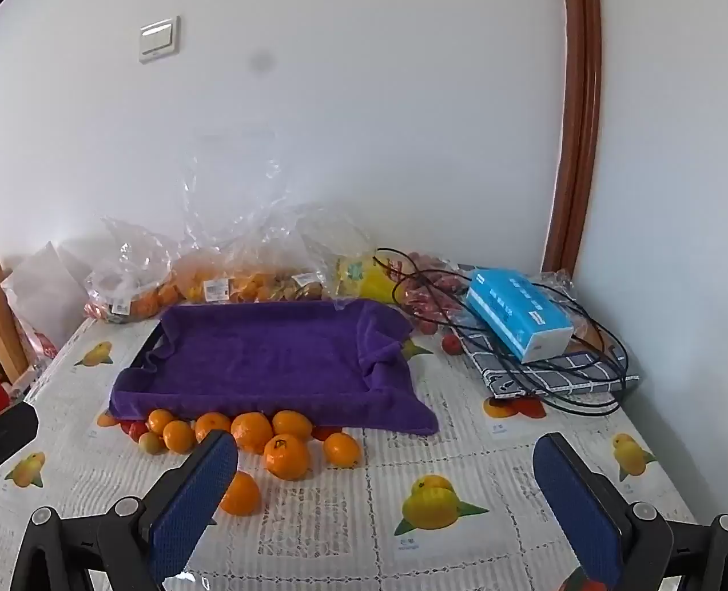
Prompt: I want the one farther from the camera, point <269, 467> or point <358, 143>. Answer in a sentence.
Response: Point <358, 143> is deeper.

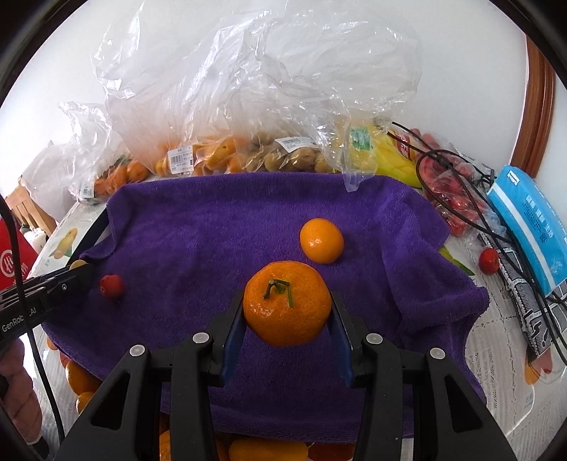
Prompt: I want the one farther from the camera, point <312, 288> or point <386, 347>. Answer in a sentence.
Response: Point <312, 288> is deeper.

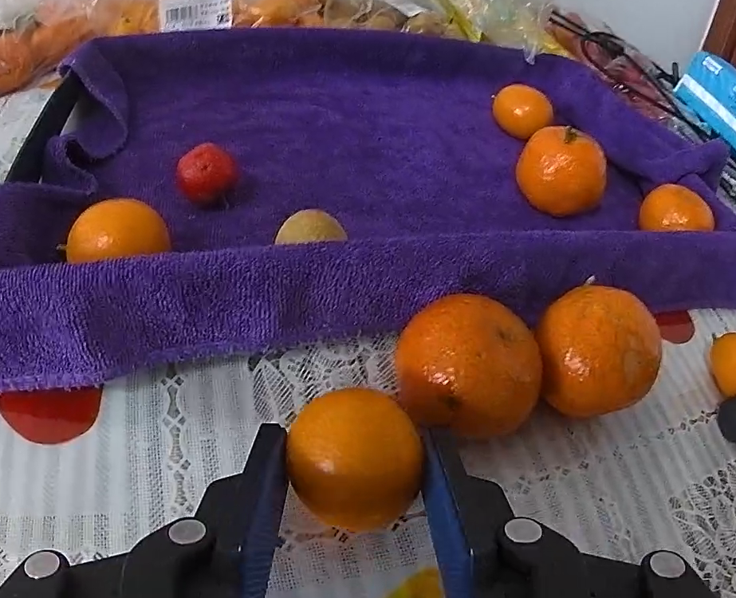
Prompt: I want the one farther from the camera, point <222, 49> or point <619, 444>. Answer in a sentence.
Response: Point <222, 49> is deeper.

